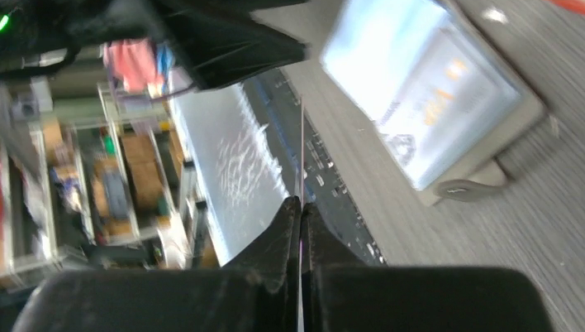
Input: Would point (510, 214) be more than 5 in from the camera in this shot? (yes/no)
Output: yes
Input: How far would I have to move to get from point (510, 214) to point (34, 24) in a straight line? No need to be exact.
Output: approx. 12 in
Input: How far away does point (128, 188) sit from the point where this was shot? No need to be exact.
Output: approx. 155 in
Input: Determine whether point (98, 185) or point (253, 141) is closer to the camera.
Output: point (253, 141)
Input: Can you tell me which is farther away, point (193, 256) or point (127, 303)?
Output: point (193, 256)
